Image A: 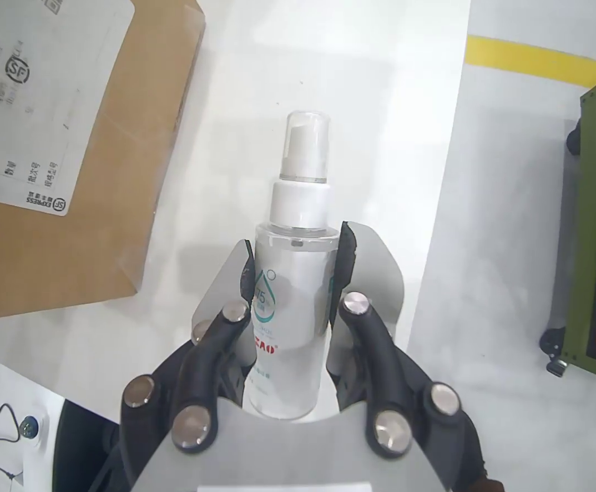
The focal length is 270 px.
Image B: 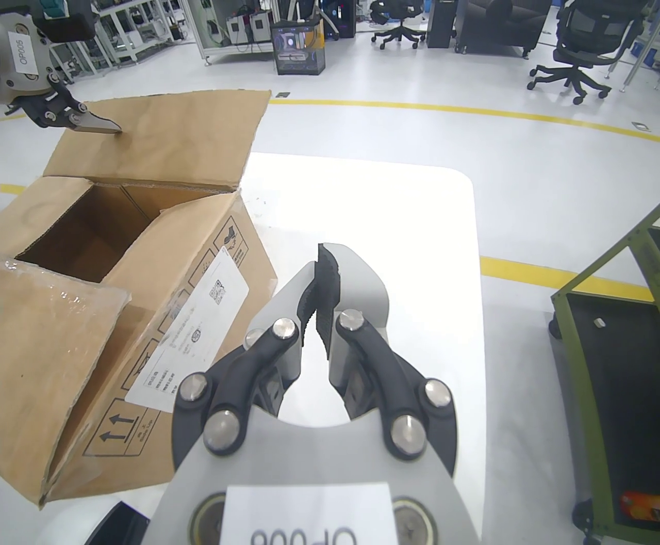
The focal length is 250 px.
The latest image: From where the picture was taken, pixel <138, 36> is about 340.9 centimetres away.
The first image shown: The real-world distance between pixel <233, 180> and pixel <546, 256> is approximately 90.5 centimetres.
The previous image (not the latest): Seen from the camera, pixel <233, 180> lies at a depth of 20.2 centimetres.
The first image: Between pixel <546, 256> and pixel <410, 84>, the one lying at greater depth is pixel <546, 256>.
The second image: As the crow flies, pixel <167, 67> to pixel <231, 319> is 428.0 centimetres.
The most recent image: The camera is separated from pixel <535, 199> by 122.5 centimetres.
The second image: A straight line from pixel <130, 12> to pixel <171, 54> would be 106.6 centimetres long.
